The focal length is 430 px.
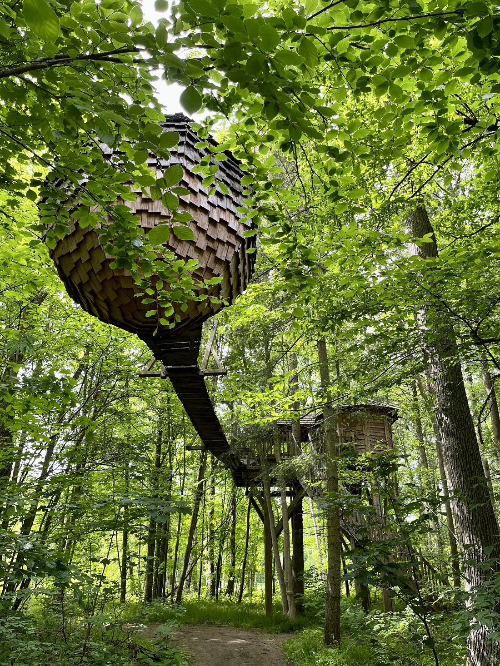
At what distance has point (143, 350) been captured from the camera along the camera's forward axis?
7770 millimetres

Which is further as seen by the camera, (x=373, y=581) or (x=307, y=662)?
(x=307, y=662)

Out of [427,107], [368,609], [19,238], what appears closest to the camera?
[427,107]

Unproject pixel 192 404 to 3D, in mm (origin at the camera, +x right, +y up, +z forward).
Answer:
(-565, -699, 4219)

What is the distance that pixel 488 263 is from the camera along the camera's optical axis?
138 inches

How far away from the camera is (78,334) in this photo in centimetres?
677

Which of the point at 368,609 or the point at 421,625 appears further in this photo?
the point at 368,609

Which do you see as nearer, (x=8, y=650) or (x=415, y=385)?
(x=8, y=650)

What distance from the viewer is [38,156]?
1432 millimetres

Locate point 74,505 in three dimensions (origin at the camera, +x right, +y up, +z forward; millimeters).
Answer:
(-1541, -1513, 3768)

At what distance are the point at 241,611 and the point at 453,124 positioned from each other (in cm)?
1249

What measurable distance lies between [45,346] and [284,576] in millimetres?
10421

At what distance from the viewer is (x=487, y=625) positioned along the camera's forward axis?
2.36m

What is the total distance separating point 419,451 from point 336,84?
1634 cm

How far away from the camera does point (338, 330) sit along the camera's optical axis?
14.1 ft

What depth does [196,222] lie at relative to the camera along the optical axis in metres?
1.00

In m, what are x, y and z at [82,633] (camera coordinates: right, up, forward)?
(-2.17, -3.91, 5.57)

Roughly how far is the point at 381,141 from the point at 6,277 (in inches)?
149

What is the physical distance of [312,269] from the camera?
6.79 feet

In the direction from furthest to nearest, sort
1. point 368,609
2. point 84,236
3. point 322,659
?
point 368,609, point 322,659, point 84,236

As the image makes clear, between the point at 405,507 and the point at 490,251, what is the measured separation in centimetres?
209

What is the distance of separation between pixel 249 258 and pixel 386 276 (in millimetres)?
2768

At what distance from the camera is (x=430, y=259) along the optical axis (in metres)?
3.28
